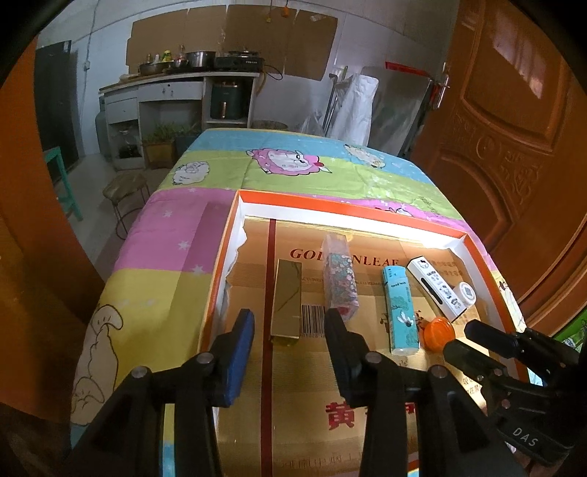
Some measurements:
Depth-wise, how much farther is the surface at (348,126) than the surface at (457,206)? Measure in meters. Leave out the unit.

0.516

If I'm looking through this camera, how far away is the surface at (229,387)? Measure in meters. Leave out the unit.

0.067

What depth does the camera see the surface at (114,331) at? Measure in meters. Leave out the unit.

0.118

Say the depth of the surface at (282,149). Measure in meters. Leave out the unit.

0.372

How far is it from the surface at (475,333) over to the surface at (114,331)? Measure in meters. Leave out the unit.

0.283

